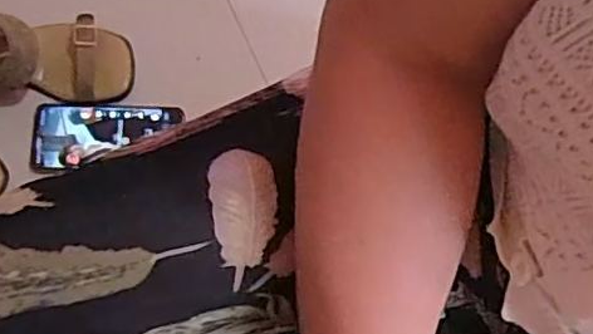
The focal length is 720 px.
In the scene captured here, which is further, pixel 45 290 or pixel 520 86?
pixel 45 290

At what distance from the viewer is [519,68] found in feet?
0.769

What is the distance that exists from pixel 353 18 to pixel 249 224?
0.105m

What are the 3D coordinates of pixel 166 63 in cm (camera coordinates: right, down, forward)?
(-15.2, -12.1, 83.1)

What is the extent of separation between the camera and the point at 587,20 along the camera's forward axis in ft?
0.645

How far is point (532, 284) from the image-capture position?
1.058 feet

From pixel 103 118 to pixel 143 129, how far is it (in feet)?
0.164

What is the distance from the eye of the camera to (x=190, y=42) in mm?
841

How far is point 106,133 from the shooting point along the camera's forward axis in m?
0.801

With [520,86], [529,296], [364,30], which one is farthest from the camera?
[529,296]

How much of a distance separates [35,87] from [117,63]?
0.102 metres

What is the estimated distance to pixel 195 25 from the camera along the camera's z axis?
85.1 centimetres

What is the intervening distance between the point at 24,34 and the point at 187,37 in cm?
18.3

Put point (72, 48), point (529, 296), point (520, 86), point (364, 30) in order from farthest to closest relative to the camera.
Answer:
point (72, 48)
point (529, 296)
point (364, 30)
point (520, 86)

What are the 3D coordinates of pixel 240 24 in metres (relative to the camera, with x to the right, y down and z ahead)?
(-0.067, -0.171, 0.856)

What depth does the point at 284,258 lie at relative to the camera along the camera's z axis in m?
0.341

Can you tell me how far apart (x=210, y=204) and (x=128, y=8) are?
0.586 meters

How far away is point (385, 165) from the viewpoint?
0.297 m

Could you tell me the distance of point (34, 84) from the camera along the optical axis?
0.824 m

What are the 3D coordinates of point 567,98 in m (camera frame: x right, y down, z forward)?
(0.084, -0.021, 0.224)

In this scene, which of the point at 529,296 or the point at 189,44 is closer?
the point at 529,296

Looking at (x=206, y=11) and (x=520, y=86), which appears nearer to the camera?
(x=520, y=86)

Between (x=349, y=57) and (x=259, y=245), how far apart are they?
98 mm
